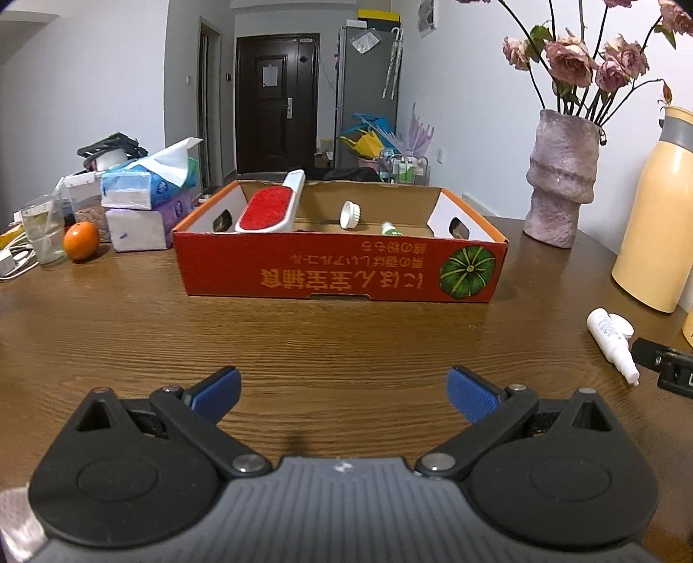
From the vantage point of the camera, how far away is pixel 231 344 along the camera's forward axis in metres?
0.256

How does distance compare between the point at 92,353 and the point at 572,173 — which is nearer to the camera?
the point at 92,353

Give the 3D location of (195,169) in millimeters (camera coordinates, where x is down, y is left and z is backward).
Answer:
(-195, 245, -463)

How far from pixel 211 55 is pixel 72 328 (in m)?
4.227

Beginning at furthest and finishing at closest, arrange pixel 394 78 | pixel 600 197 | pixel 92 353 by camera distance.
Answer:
pixel 394 78, pixel 600 197, pixel 92 353

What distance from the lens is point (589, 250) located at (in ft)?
1.682

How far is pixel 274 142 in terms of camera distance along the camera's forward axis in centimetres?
429.7

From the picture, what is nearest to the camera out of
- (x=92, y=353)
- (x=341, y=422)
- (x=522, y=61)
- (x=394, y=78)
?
(x=341, y=422)

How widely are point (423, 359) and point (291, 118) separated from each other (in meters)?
4.705

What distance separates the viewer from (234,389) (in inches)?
5.02

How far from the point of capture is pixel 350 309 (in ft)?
1.013

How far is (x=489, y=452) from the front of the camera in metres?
0.060

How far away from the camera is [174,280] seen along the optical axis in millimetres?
340

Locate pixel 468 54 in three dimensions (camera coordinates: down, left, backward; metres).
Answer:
(-1.169, -0.616, -1.219)

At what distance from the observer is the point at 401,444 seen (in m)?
0.183

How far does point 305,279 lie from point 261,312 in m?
0.052

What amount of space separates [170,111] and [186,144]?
2.551 m

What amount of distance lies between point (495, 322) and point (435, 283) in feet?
0.240

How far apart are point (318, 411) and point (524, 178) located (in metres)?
1.106

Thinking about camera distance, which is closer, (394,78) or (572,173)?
(572,173)

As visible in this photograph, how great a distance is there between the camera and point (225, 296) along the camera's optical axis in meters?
0.315

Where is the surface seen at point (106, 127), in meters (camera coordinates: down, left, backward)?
(-1.394, 2.059, -1.969)

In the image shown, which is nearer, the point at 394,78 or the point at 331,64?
the point at 394,78
